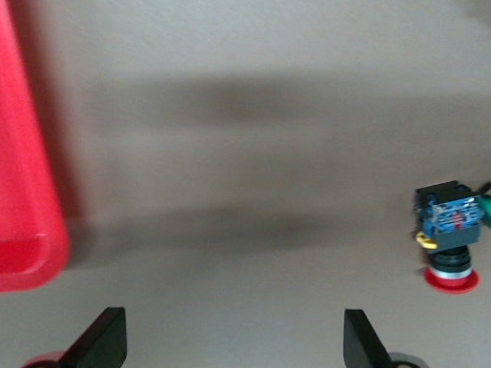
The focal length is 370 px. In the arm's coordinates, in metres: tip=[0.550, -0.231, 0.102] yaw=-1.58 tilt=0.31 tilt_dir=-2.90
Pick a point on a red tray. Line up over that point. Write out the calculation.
Red tray: at (10, 239)
Spot straight below the gripper: (232, 205)
Gap right in the picture: about -0.157 m
Gap up in the picture: about -0.015 m
Picture right, in the arm's axes = (cos(yaw), sin(yaw)) = (cos(-1.58), sin(-1.58)) = (-0.009, -1.000)
Picture up, in the arm's axes = (-sin(yaw), cos(yaw)) = (1.000, -0.009)
Move = gap right * picture right + gap up * picture up = -0.157 * (-0.009, -1.000) + (-0.015) * (1.000, -0.009) = (-0.014, 0.157) m
Goal = tip + move = (0.550, -0.231) + (-0.014, 0.157) = (0.536, -0.074) m
Distance to move = sqrt((-0.014)^2 + 0.157^2) = 0.158 m
Lined up already (within 0.02 m)? 0.158 >= 0.02, so no
